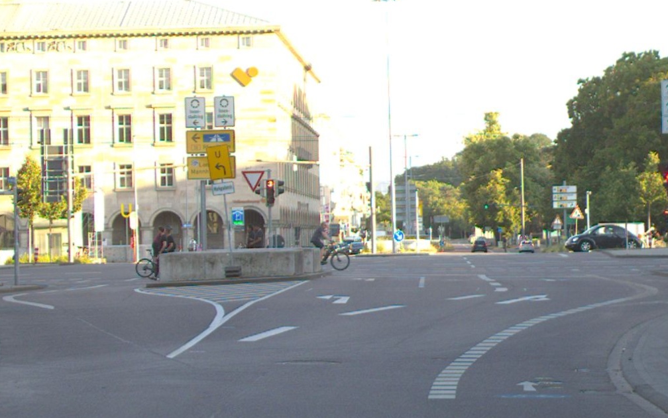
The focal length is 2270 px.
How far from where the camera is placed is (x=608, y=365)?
86.1 feet

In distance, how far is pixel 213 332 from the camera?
32.8m

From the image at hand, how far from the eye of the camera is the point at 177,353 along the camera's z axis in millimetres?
28797

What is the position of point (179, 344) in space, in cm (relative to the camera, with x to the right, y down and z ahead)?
(-205, 178, 3027)

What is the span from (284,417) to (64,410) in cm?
279

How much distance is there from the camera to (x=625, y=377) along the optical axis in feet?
78.4

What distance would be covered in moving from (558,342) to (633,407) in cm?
1075

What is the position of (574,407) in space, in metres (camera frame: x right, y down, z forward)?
(2.09, 1.71, 19.65)

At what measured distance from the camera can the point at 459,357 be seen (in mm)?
27441

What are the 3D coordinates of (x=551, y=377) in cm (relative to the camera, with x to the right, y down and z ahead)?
(233, 178, 2419)

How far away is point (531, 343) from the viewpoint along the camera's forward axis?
97.9ft

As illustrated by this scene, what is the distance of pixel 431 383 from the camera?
2321 cm

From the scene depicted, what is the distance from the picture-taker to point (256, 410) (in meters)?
19.6

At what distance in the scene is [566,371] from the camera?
81.7 ft
